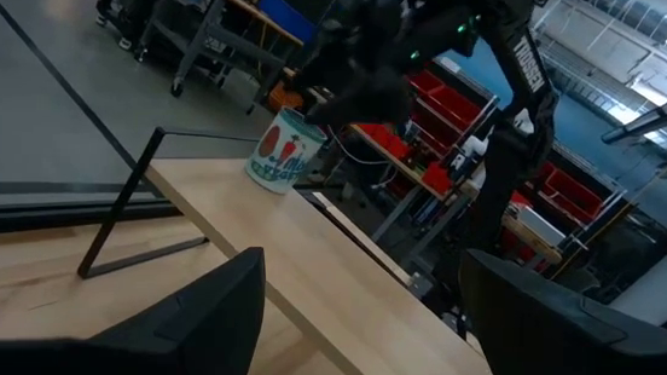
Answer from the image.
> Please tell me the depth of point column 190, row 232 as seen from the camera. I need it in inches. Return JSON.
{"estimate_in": 21.9}
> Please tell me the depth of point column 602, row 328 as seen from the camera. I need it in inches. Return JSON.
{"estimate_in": 2.5}
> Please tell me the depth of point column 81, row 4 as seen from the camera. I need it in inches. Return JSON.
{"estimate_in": 162.5}
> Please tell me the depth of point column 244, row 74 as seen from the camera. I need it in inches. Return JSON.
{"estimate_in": 168.5}
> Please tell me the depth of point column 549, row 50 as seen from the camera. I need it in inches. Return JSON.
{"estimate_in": 146.5}
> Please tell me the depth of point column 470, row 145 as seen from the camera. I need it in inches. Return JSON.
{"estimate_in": 98.0}
